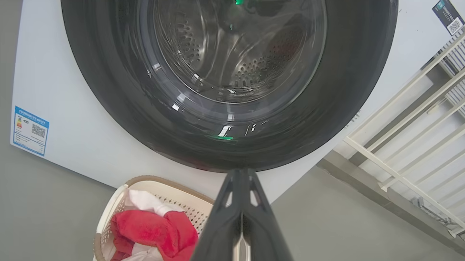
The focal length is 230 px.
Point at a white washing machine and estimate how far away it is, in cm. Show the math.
Pixel: (195, 75)
Edge pixels: (14, 86), (402, 86)
Size in pixels = 402 - 14 = 388 px
True size: about 70.9 cm
Distance from the camera = focal length * true size / size in pixels = 230 * 70.9 / 388 = 42.0 cm
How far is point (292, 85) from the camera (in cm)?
42.2
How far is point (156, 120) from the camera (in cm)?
42.2
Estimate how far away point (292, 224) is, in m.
0.894
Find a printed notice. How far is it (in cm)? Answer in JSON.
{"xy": [31, 127], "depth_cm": 46.3}
